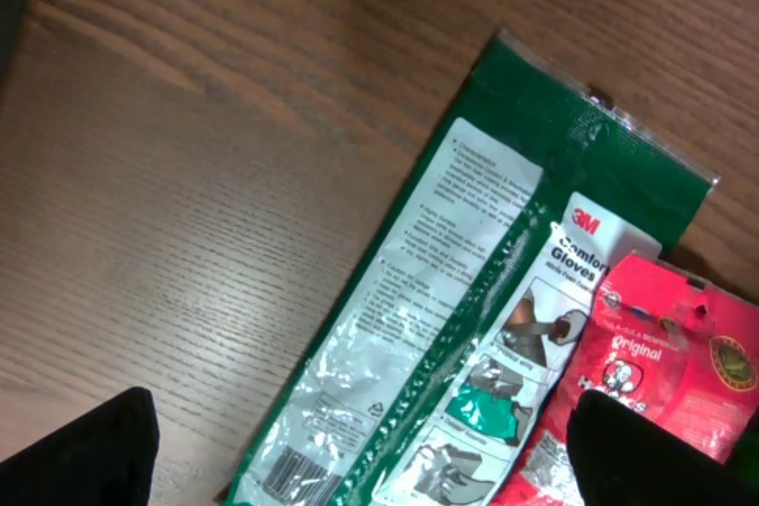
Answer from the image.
### how far to strafe and how far to raise or lower to aim at the barcode at pixel (299, 484)
(1) 3.3 centimeters left, 17.3 centimeters up
(2) 3.3 centimeters right, 17.3 centimeters down
(3) 3.3 centimeters right, 17.3 centimeters up
(4) 3.3 centimeters left, 17.3 centimeters down
(4) 3.3 centimeters left, 17.3 centimeters down

### Exercise: find the lateral displacement from the fingertips to the red snack bag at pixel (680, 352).
(1) 15.9 centimeters right
(2) 15.9 centimeters left
(1) 15.9 centimeters right

### In which direction and by how much should the end effector translate sideways to align with the packet at pixel (545, 189)?
(1) 9.2 centimeters right
(2) 9.2 centimeters left
(1) 9.2 centimeters right

### The red snack bag: still ahead of the fingertips after they advance 5.4 centimeters in the direction they face?
(1) No
(2) Yes
(2) Yes

